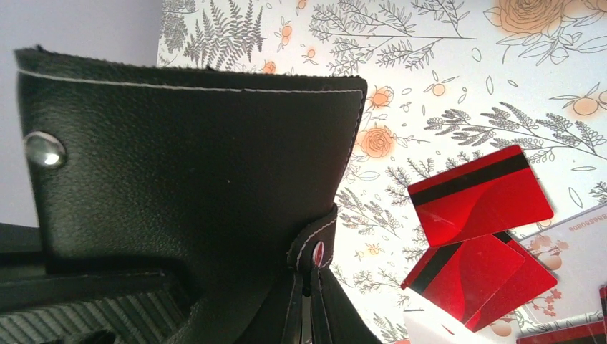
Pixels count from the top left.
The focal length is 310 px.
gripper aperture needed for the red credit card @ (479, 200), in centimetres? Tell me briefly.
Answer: Measured across, the red credit card @ (479, 200) comes to 5.3 centimetres.
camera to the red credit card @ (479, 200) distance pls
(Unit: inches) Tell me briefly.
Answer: The camera is separated from the red credit card @ (479, 200) by 8.9 inches.
